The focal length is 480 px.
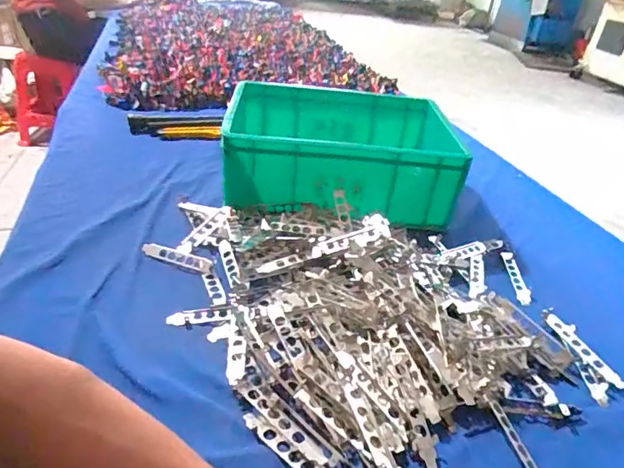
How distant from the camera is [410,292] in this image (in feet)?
2.037

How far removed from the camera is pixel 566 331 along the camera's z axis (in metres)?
0.630

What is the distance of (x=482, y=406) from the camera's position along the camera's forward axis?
0.511 metres

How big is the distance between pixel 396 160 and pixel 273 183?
0.203m

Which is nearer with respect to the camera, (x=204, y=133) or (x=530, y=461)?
(x=530, y=461)

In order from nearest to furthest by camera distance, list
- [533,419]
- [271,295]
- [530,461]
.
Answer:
[530,461]
[533,419]
[271,295]

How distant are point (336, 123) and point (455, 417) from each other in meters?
0.685

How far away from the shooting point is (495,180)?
3.552ft

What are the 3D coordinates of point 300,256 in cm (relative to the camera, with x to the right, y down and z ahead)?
(-1.6, 3.2, 68.7)

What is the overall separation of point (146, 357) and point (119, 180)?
1.401 ft

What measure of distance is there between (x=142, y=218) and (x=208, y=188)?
6.02 inches

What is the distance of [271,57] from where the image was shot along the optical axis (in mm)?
1769

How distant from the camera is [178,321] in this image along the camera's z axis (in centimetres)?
58.9

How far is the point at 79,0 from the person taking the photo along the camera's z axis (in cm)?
233.9

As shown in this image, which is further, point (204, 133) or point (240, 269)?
point (204, 133)

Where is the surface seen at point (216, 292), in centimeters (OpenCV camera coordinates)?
(-12.6, 7.7, 63.4)

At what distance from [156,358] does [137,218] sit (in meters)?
0.299

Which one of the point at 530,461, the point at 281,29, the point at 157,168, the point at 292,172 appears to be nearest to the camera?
the point at 530,461

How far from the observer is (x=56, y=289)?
61.2 cm

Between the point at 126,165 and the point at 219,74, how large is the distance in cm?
63.1

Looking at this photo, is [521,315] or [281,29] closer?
[521,315]

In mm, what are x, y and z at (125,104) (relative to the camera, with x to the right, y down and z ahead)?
(-463, -321, 1194)

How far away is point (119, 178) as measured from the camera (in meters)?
0.876
